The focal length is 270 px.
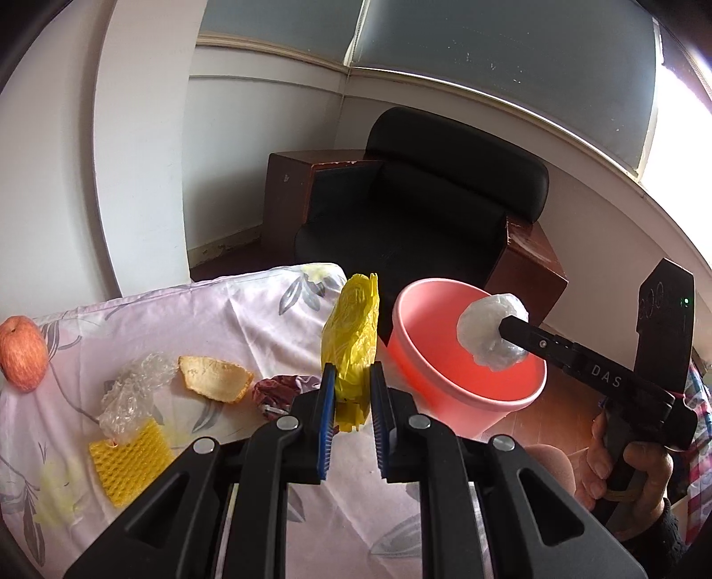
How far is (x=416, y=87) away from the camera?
990 mm

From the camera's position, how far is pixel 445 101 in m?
0.96

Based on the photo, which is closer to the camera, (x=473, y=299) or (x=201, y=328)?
(x=201, y=328)

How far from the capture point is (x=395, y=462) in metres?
0.07

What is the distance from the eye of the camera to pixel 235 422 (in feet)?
0.69

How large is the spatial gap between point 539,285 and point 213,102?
1.21m

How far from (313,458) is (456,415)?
0.765ft

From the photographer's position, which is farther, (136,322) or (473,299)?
(473,299)

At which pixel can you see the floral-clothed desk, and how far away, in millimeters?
(249, 312), 304 millimeters

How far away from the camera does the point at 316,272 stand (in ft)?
1.21

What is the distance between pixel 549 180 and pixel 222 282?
4.220 feet

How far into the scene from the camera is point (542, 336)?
153 mm

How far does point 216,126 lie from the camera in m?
0.81

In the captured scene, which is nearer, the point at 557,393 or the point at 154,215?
the point at 154,215

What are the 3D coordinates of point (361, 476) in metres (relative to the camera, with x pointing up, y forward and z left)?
(-0.145, 0.196, -0.006)

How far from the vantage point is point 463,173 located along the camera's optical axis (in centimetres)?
94.6

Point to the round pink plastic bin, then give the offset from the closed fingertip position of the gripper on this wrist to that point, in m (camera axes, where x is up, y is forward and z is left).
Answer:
(463,392), offset (-0.050, 0.104, -0.104)

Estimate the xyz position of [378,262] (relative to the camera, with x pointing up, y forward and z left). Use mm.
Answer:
(107, 722, -64)

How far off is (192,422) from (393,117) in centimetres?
127.3

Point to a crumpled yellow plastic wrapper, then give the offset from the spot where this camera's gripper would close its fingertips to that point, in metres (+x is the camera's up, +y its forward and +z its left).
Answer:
(354, 339), offset (0.017, 0.001, 0.000)
